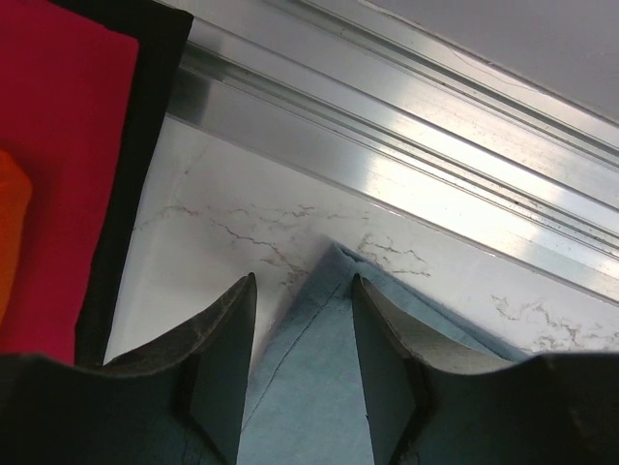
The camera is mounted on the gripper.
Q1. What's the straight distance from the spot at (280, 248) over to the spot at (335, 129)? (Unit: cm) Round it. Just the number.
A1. 5

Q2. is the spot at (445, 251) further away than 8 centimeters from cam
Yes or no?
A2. yes

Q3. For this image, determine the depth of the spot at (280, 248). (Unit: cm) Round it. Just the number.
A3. 15

